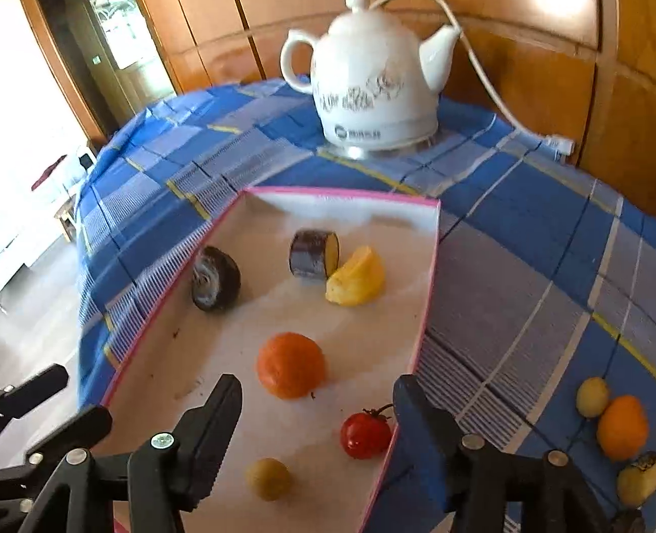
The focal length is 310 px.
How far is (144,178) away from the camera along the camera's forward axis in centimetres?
47.9

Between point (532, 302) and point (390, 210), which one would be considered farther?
point (390, 210)

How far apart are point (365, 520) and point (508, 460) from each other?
0.084 metres

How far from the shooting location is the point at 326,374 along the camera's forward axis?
0.187m

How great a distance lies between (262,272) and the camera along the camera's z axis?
9.99 inches

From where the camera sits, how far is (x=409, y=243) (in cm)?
24.3

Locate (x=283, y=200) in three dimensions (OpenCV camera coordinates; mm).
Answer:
(-41, -63, 289)

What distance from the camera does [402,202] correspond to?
9.52 inches

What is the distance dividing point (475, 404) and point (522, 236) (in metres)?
0.156

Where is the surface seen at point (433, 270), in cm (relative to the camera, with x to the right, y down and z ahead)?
(6.6, 0.2, 18.7)

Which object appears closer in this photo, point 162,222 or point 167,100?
point 162,222

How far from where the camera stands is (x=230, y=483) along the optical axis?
147 mm

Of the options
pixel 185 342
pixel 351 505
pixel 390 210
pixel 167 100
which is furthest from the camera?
pixel 167 100

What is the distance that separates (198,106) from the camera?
686 mm

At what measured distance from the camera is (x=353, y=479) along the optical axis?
0.460 ft

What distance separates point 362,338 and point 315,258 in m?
0.063

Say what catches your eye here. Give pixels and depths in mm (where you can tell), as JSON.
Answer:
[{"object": "yellow wedge", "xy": [357, 272], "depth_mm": 201}, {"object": "white tray", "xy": [425, 297]}, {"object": "orange", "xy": [292, 364], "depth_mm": 159}, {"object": "dark round fruit", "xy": [216, 278], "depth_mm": 216}, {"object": "small yellow-green fruit", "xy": [269, 478], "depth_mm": 131}, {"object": "red tomato", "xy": [365, 435], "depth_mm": 139}]

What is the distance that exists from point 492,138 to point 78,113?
2.753 metres
